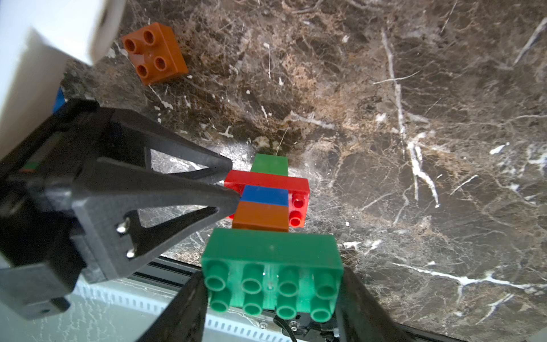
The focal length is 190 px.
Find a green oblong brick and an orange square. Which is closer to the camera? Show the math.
Green oblong brick: at (272, 249), depth ~ 9.0 cm
Orange square: at (154, 53), depth ~ 14.2 cm
Comparison: 9.0 < 14.2
Closer to the camera: green oblong brick
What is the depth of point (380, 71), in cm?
15.6
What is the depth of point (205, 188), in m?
0.115
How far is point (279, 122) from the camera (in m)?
0.178
